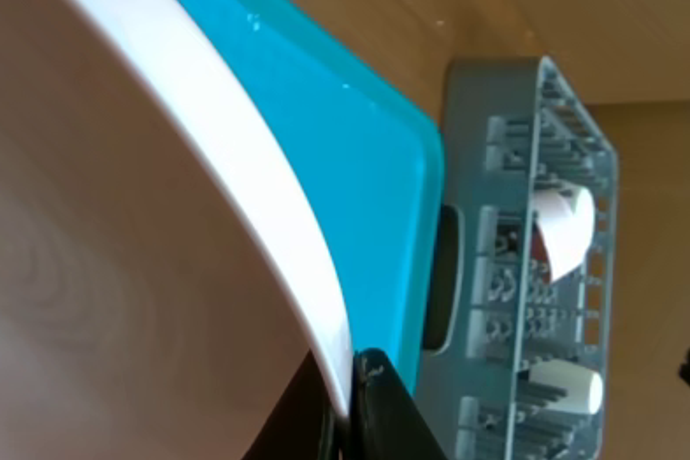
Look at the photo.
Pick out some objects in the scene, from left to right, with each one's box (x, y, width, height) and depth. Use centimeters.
- white cup: [528, 360, 76, 54], 73.6 cm
- white cup: [532, 183, 63, 98], 65.8 cm

